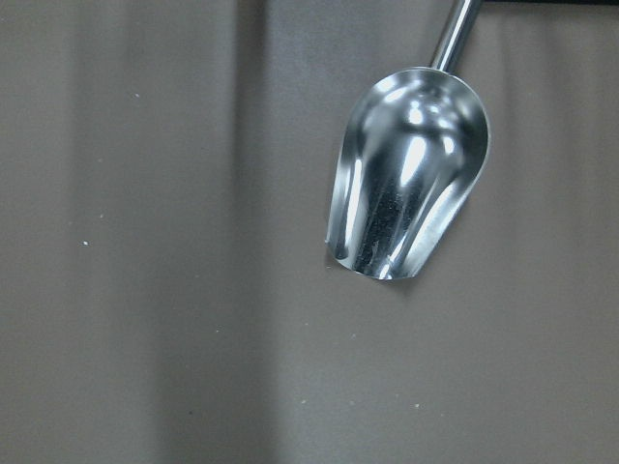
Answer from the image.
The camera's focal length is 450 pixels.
Looking at this photo, what's the depth of pixel (344, 416)?
[1] 13 inches
[2] 54 inches
[3] 111 inches
[4] 26 inches
Answer:
[1]
Looking at this photo, what's the depth of pixel (169, 333)?
[1] 13 inches
[2] 8 inches
Answer:
[1]
Looking at this photo, what's the depth of pixel (540, 129)?
[1] 8 inches
[2] 13 inches
Answer:
[2]
Looking at this photo, what's the depth of pixel (369, 179)?
[1] 18 inches
[2] 6 inches
[3] 13 inches
[4] 9 inches
Answer:
[3]
Looking at this photo, what's the depth of pixel (38, 65)?
[1] 6 inches
[2] 9 inches
[3] 13 inches
[4] 20 inches
Answer:
[3]
Looking at this photo, what's the depth of pixel (3, 380)?
[1] 8 inches
[2] 13 inches
[3] 22 inches
[4] 4 inches
Answer:
[2]
